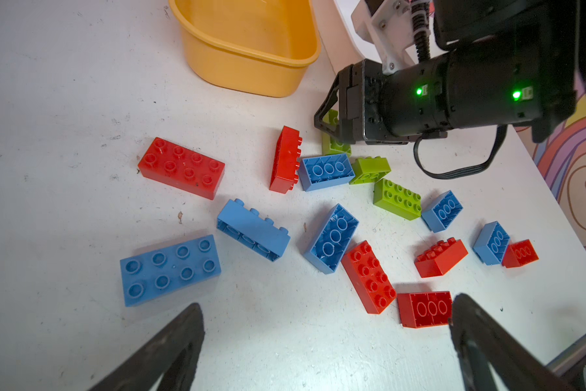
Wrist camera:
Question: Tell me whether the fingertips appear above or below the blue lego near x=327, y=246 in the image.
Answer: In the image, the fingertips are below the blue lego near x=327, y=246.

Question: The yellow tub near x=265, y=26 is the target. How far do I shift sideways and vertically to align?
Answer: Move the gripper 65 mm left and 151 mm up.

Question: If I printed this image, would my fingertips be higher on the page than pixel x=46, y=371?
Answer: Yes.

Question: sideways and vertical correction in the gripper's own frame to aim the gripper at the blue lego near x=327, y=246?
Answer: To center the blue lego near x=327, y=246 on the tool axis, the gripper moves 22 mm right and 61 mm down.

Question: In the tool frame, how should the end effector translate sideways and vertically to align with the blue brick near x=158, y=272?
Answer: To line the gripper up with the blue brick near x=158, y=272 in its own frame, it should move 112 mm left and 37 mm down.

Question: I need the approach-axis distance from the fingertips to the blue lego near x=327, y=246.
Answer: Around 118 mm to go.

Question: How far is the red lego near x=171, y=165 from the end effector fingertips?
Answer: That's about 176 mm.

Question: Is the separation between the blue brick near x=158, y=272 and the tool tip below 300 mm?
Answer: yes

